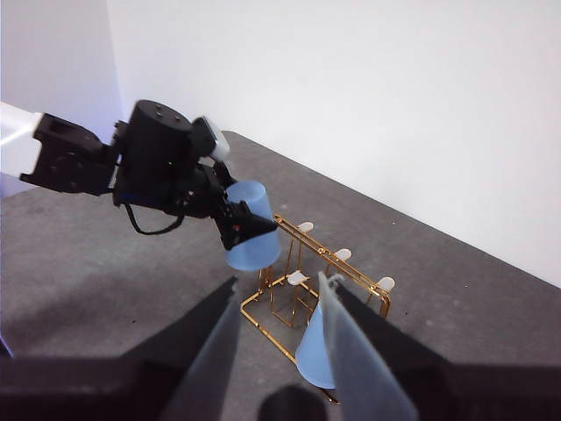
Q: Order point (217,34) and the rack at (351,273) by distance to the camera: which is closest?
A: rack at (351,273)
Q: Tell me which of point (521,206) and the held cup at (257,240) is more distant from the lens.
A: point (521,206)
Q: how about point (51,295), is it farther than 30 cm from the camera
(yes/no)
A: yes
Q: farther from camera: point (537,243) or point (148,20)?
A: point (148,20)
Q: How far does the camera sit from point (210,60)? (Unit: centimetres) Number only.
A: 113
